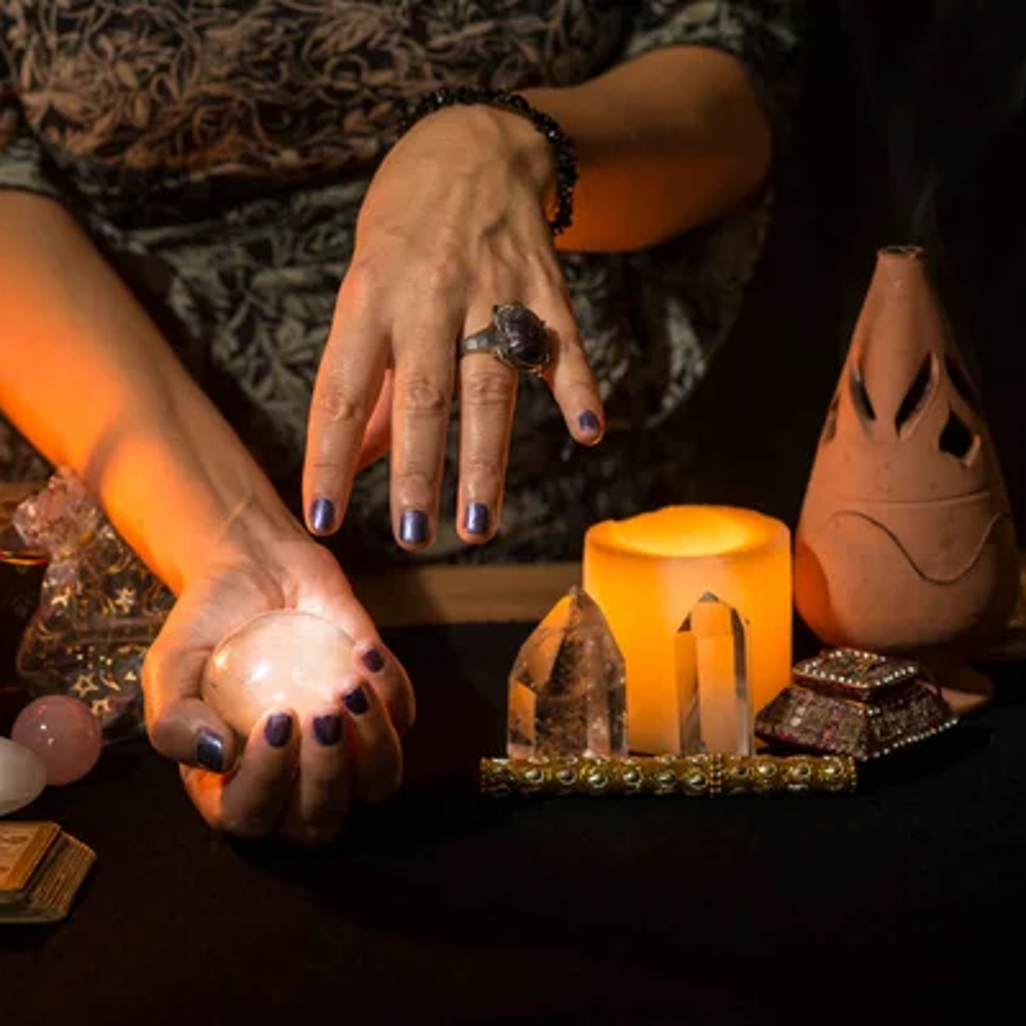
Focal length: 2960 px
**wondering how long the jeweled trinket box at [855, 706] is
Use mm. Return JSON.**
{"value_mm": 68}

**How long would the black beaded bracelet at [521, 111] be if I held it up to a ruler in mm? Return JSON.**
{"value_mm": 63}

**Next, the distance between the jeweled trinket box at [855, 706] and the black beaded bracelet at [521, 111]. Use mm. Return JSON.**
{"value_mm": 264}

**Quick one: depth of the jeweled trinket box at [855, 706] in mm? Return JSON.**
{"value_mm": 1070}

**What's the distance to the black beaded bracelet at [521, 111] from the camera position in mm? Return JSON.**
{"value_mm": 1143}

